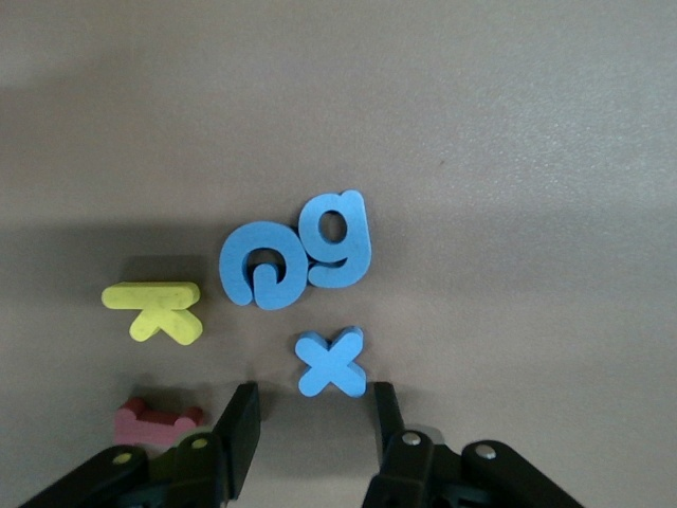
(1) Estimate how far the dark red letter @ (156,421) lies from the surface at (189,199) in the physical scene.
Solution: ~8.5 cm
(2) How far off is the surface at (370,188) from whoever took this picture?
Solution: The surface at (370,188) sits about 14.6 cm away.
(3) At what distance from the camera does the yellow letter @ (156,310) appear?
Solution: Depth: 14.7 cm.
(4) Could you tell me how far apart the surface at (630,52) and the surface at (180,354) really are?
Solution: Just about 19.2 cm.
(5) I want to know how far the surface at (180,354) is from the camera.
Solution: 15.7 cm from the camera.
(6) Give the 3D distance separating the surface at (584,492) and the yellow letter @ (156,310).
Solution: It comes to 17.5 cm.
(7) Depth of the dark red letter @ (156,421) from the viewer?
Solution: The depth is 15.3 cm.
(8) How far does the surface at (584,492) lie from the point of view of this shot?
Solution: I'd estimate 15.5 cm.
